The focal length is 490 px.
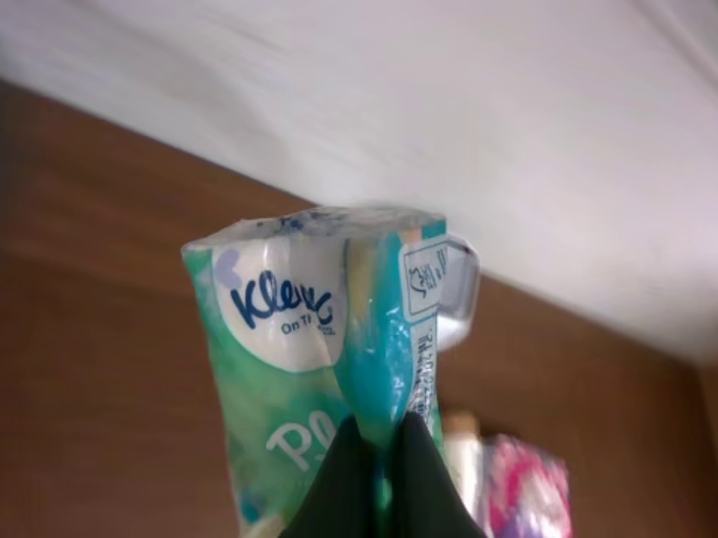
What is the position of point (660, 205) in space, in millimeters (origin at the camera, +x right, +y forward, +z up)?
(339, 523, 71)

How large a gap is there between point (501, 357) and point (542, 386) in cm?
9.0

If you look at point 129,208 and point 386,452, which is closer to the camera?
point 386,452

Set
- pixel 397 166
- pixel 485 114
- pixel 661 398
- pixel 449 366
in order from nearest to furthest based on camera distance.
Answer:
1. pixel 485 114
2. pixel 397 166
3. pixel 449 366
4. pixel 661 398

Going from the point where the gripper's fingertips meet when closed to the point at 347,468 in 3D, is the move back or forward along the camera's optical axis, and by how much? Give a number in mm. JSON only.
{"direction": "back", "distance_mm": 24}

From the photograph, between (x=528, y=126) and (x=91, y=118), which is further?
(x=91, y=118)

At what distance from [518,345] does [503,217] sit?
226 mm

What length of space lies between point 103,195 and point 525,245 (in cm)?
48.5

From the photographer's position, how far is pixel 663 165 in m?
0.462

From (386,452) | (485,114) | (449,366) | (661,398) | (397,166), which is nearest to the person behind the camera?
(386,452)

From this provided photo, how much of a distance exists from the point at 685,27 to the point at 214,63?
1.189ft

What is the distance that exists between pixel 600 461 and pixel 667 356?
0.377 m

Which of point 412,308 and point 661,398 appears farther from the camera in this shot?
point 661,398

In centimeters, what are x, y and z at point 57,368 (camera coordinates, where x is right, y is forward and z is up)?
(-23.1, 38.4, -7.7)

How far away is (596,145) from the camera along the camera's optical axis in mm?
447

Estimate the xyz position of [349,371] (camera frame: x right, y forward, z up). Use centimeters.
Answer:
(-0.2, 9.5, -2.0)

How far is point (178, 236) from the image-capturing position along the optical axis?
474 millimetres

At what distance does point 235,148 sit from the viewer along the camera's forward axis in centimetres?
50.3

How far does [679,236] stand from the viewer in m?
0.577

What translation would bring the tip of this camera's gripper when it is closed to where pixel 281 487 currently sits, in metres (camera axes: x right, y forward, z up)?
(-0.022, 0.016, -0.016)

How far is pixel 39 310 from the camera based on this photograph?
0.391 m

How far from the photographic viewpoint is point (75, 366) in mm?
391

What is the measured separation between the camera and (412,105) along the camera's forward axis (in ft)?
1.390

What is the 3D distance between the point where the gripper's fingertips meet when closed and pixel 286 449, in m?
0.027

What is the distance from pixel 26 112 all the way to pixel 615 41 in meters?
0.489

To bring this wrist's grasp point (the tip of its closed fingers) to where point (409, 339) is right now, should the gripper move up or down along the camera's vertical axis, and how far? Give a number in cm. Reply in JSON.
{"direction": "up", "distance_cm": 2.0}

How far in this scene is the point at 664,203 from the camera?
1.704 feet
